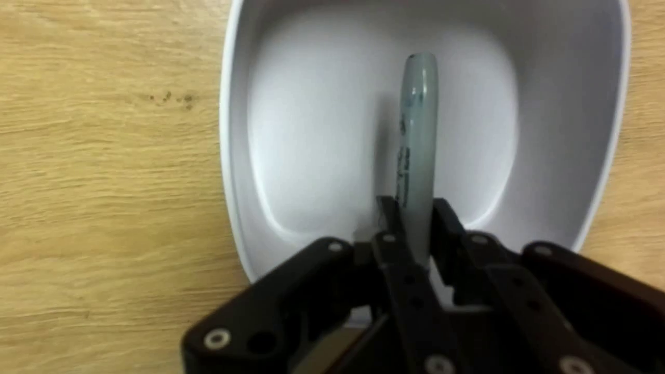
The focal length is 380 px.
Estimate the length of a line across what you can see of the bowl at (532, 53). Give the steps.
Actual size: about 17.5 cm
Edge pixels: (220, 140), (616, 140)
Apparent size = 616 - 220 = 396 px
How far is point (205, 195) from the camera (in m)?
0.221
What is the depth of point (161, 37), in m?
0.196
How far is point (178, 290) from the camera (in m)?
0.233
